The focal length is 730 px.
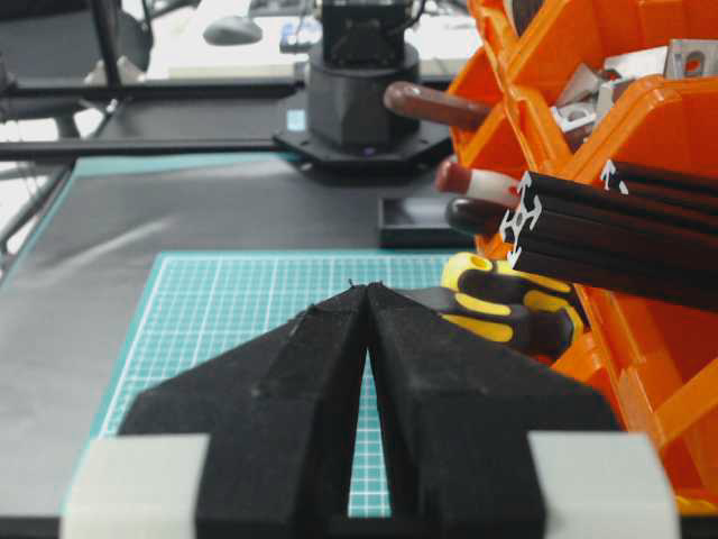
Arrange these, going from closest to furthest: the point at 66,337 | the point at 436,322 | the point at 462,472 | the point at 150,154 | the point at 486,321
the point at 462,472
the point at 436,322
the point at 486,321
the point at 66,337
the point at 150,154

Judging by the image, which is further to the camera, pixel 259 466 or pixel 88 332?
pixel 88 332

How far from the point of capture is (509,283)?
1.030ft

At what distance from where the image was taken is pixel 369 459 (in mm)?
383

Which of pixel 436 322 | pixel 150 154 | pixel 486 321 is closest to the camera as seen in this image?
pixel 436 322

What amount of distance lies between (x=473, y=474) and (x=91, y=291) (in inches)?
19.49

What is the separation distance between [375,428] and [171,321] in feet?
0.579

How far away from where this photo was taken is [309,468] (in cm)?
8.1

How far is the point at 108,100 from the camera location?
0.831m

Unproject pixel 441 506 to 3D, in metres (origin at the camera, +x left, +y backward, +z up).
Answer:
(-0.009, -0.069, -0.022)

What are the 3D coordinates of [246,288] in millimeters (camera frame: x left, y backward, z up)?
(76, -526, -5)

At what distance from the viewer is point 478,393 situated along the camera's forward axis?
85 millimetres

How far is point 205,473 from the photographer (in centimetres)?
7.7

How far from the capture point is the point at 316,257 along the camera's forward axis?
0.556 metres

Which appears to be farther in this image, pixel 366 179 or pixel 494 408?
pixel 366 179

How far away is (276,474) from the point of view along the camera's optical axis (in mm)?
75

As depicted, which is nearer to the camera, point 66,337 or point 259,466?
point 259,466

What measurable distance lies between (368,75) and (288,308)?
0.218 meters

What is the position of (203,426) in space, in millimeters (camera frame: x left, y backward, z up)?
(16, -79, -16)

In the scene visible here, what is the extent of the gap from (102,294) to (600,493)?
1.639 feet

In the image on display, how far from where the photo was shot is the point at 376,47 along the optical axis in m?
0.595

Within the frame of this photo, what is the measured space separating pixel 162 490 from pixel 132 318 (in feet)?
1.487

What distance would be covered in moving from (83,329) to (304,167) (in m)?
0.260
